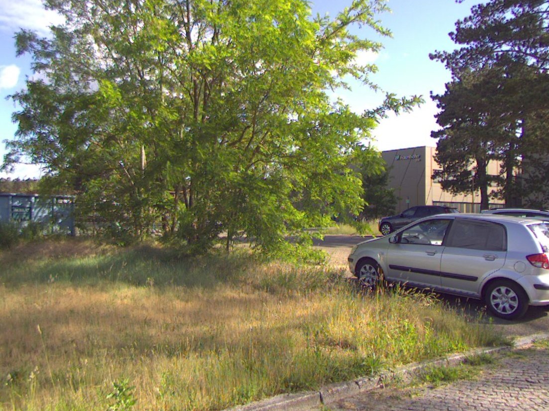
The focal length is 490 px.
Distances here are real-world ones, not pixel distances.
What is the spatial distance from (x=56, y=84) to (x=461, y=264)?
11.6m

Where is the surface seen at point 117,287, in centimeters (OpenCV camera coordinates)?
(-268, 135, 813)

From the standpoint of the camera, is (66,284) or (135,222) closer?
(66,284)

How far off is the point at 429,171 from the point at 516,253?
51.8 metres

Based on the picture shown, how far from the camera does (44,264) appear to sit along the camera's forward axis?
32.0ft

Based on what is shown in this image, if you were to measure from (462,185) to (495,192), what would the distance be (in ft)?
10.1

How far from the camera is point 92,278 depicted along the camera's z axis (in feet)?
28.4

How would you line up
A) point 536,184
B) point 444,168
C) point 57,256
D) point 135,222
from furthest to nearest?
point 444,168 > point 536,184 > point 135,222 > point 57,256

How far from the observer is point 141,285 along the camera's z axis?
851 cm

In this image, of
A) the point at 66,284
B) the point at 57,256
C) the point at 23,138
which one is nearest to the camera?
the point at 66,284

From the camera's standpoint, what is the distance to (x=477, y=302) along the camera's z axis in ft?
27.7

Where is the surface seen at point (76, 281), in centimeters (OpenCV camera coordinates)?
(-352, 130, 843)

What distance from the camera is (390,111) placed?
11.5 metres

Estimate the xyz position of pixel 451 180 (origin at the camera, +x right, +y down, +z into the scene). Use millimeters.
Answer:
(18147, -2537, 52858)

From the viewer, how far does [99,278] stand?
890cm

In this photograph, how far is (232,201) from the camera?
9235 millimetres

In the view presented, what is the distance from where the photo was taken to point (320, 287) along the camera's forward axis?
336 inches

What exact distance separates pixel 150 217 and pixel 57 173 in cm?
281

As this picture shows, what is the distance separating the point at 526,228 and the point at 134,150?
41.0 feet

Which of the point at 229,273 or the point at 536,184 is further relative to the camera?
the point at 536,184

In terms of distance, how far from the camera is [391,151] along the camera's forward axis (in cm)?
6923

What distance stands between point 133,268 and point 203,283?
6.00 ft
